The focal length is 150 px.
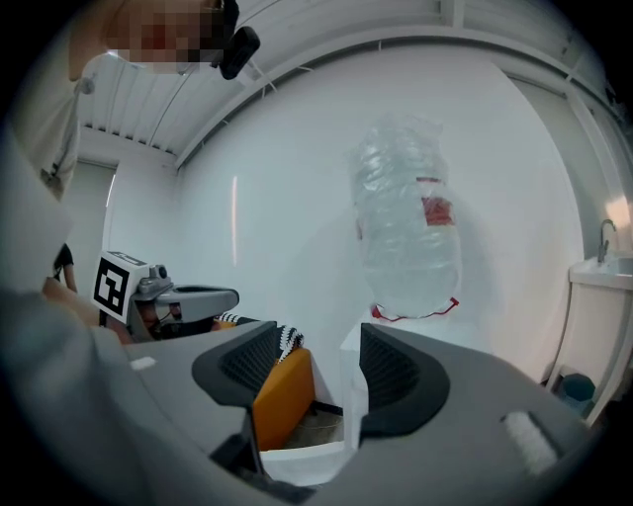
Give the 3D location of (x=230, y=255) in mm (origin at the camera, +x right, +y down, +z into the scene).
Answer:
(-664, 33, 1057)

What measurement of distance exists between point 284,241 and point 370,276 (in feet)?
2.004

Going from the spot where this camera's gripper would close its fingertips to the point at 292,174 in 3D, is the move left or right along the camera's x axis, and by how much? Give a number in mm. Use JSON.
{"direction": "left", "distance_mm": 145}

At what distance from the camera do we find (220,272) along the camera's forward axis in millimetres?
1124

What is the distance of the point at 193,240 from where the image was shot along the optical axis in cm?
140.0

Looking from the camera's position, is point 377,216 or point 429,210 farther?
point 377,216

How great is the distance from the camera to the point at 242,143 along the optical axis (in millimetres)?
1102

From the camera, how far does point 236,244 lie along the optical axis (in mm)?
1028

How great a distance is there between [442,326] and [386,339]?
32.9 cm

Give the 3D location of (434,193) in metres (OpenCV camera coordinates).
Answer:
(0.224, -0.111, 0.232)

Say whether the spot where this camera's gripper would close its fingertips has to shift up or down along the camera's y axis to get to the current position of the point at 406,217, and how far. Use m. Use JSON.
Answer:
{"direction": "up", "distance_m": 0.115}

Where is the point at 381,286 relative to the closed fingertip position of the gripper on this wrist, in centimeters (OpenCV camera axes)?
(14.5, 2.3, 19.9)

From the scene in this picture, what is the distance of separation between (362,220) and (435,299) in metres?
0.237

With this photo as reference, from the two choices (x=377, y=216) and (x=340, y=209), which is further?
(x=340, y=209)

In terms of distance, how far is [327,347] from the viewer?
2.319 feet

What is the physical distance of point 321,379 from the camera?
27.84 inches

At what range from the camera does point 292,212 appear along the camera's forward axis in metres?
0.826

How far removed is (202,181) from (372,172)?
194.9cm

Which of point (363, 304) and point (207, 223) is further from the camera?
point (207, 223)

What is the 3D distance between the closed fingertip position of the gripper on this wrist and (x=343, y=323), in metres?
0.659

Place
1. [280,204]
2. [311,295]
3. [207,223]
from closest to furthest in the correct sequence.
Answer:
1. [311,295]
2. [280,204]
3. [207,223]

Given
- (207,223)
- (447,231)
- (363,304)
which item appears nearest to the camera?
(447,231)

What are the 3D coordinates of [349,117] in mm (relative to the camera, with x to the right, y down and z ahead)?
(188, -784, 689)

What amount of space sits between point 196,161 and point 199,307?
8.301 ft

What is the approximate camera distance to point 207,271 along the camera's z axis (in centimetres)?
122.9

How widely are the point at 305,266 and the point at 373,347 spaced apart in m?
0.710

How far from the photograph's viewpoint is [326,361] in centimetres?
70.4
